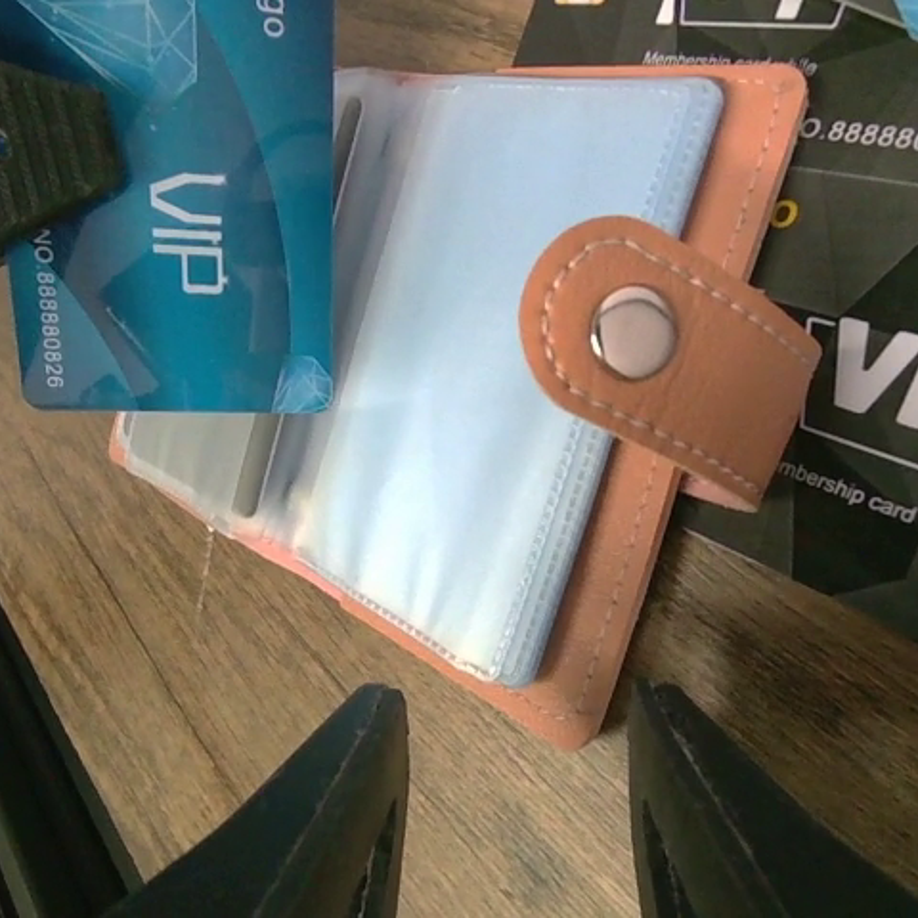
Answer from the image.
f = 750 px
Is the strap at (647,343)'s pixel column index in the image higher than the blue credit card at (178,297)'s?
yes

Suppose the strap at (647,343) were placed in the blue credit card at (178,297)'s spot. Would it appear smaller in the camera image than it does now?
yes

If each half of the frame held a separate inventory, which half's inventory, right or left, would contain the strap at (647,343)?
right

